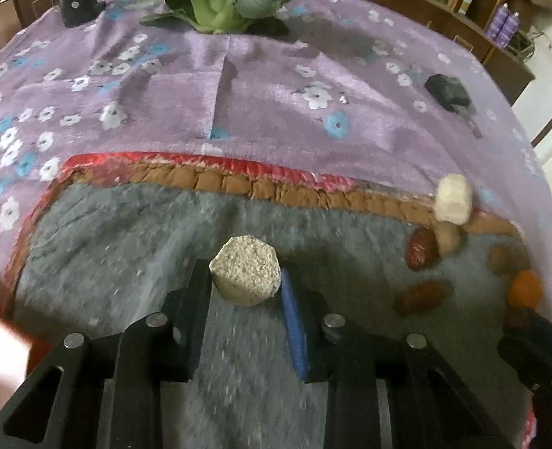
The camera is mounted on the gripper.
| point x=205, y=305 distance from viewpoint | 93mm |
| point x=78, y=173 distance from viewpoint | 139mm |
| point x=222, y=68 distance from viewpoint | 208mm |
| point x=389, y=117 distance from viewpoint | 196mm |
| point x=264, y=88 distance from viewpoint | 207mm |
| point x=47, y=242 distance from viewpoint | 118mm |
